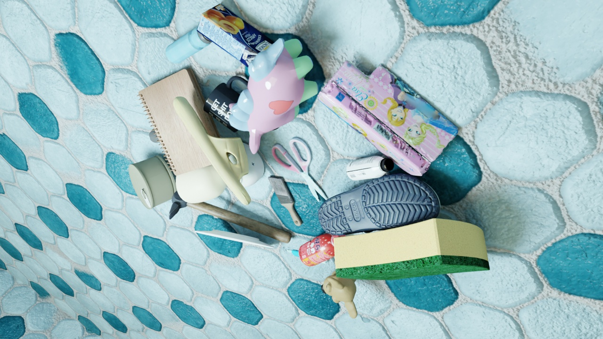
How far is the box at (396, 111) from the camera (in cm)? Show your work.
Edge pixels: (337, 71), (439, 155)
Real span parallel to the image plane ≈ 23.4 cm
Apparent span = √((439 - 337)² + (155 - 71)²) = 132 px
Focal length ≈ 430 px
Distance from the camera = focal length · real span / apparent span = 430 · 23.4 / 132 = 76.2 cm
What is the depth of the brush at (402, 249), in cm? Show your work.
Edge pixels: (334, 258), (485, 242)
Real span parallel to the image plane ≈ 29.2 cm
Apparent span = √((485 - 334)² + (258 - 242)²) = 152 px
Distance from the camera = focal length · real span / apparent span = 430 · 29.2 / 152 = 82.6 cm
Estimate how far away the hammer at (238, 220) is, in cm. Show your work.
Edge pixels: (170, 208), (290, 233)
Real span parallel to the image plane ≈ 31.4 cm
Apparent span = √((290 - 170)² + (233 - 208)²) = 123 px
Distance from the camera = focal length · real span / apparent span = 430 · 31.4 / 123 = 109.8 cm
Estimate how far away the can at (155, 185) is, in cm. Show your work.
Edge pixels: (144, 160), (163, 202)
Real span parallel to the image plane ≈ 12.3 cm
Apparent span = √((163 - 144)² + (202 - 160)²) = 46 px
Distance from the camera = focal length · real span / apparent span = 430 · 12.3 / 46 = 115.0 cm
